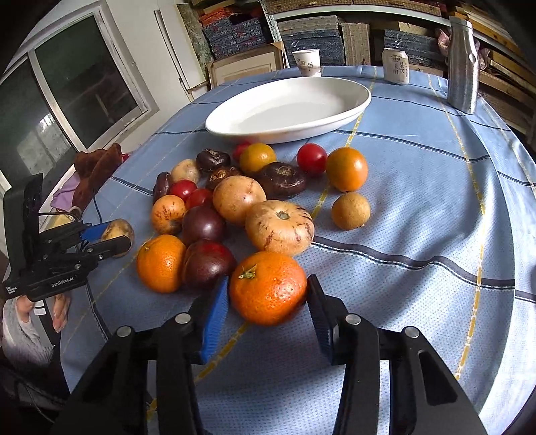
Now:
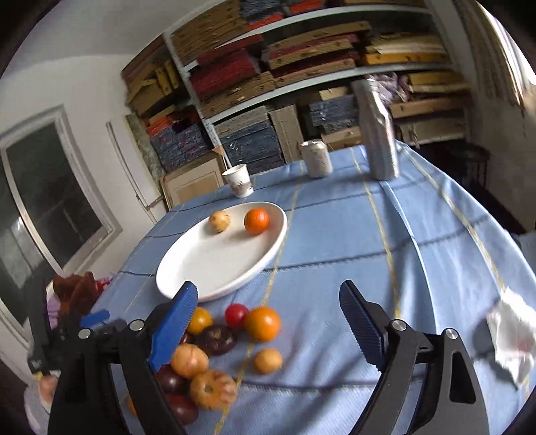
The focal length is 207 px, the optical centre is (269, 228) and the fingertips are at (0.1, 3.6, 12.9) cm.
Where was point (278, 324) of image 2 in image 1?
[367, 172]
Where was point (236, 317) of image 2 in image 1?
[312, 157]
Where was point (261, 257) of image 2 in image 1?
[340, 113]
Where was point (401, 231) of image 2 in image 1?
[479, 149]
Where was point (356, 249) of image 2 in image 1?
[437, 144]
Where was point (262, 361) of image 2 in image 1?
[344, 210]
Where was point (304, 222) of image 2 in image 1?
[381, 107]
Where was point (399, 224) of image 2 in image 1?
[477, 143]
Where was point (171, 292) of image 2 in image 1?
[225, 131]
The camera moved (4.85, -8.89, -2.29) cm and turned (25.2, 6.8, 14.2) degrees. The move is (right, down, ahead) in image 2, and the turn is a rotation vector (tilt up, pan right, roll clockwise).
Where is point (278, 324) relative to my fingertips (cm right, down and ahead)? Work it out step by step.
Same point in image 1: (367, 172)
Lens distortion: too large to triangulate
Depth ≈ 19.6 cm
Right of the camera ≈ 1.0 cm
Down from the camera ≈ 9.8 cm
From the fingertips = (right, down, depth) - fingertips = (1.0, 9.8, 19.6) - (0.1, 3.6, 12.9) = (0.9, 6.2, 6.7) cm
Would the fingertips close on that exact spot? no
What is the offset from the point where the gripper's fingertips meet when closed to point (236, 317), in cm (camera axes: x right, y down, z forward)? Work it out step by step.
Same point in image 1: (312, 157)
Lens distortion: too large to triangulate
Depth ≈ 21.4 cm
Right of the camera ≈ -3.7 cm
Down from the camera ≈ 10.0 cm
From the fingertips = (right, down, depth) - fingertips = (-3.7, 10.0, 21.4) - (0.1, 3.6, 12.9) = (-3.8, 6.4, 8.5) cm
Would the fingertips close on that exact spot? no
